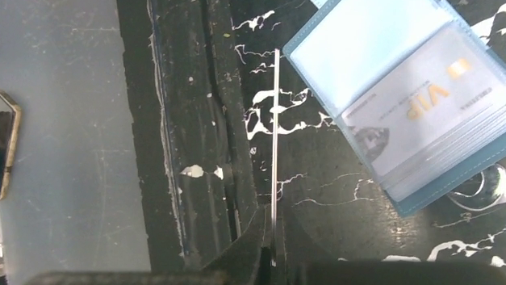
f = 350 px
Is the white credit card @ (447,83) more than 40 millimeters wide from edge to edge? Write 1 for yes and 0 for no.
1
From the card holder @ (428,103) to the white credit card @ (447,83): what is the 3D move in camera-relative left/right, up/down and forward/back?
9 millimeters to the right, 11 millimeters up, 6 millimeters back
